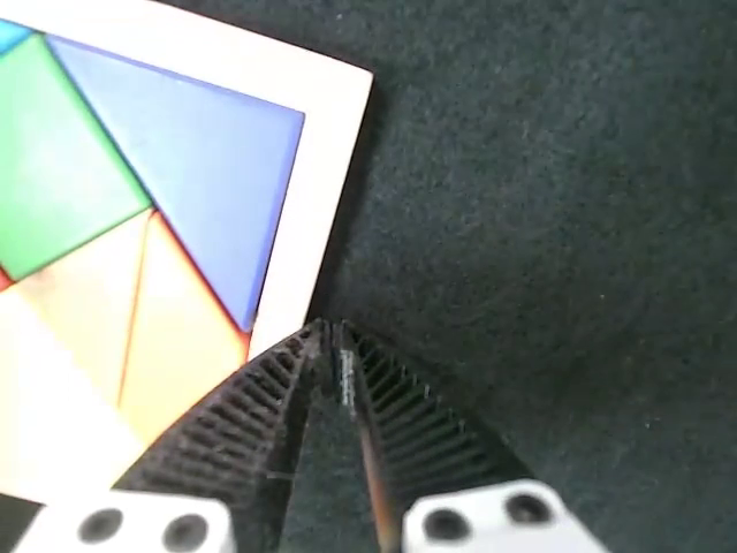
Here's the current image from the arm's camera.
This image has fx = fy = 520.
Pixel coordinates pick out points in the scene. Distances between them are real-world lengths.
<question>Please give distance of the point at (x=344, y=232) from the point at (x=291, y=404).</question>
<answer>3.9cm</answer>
<question>What's the spatial distance between the point at (x=196, y=53) and the point at (x=440, y=225)?</question>
<answer>6.1cm</answer>
<question>At what distance from the camera does the point at (x=202, y=274) appear?</question>
<answer>11.8cm</answer>
<question>Estimate how far from the lens the point at (x=291, y=404) is.</question>
<answer>10.3cm</answer>
<question>What distance separates the point at (x=344, y=232) from the camera?</question>
<answer>11.6cm</answer>
